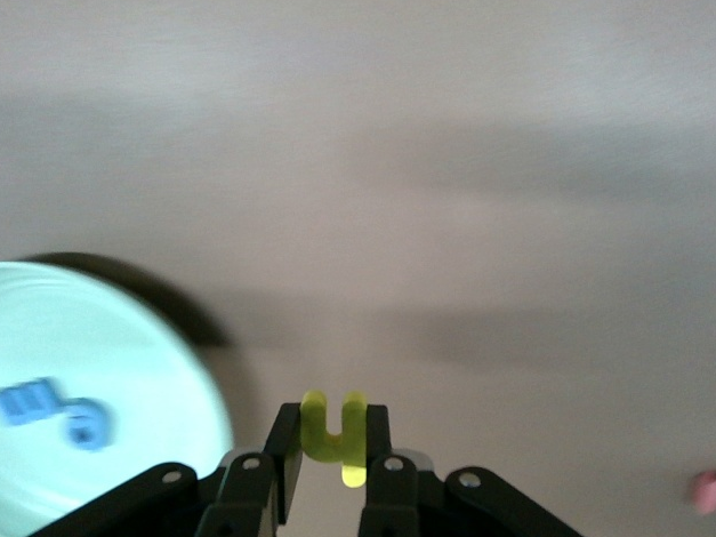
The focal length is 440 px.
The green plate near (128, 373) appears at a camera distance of 0.256 m.
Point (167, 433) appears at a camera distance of 0.267 m.
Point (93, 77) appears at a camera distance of 0.212 m.
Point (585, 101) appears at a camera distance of 0.206 m.
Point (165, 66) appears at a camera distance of 0.210 m.
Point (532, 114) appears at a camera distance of 0.209 m.
